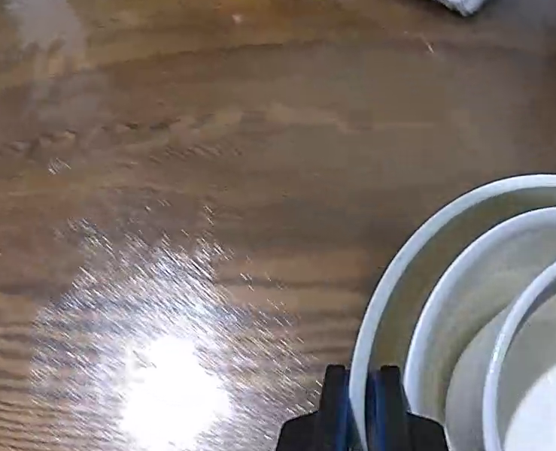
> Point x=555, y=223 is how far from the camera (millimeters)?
117 mm
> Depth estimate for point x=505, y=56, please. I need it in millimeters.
335 mm
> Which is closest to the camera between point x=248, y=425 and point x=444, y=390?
Point x=444, y=390
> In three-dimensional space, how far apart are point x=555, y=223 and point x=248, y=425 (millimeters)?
158 mm
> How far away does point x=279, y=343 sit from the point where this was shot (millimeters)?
221 mm
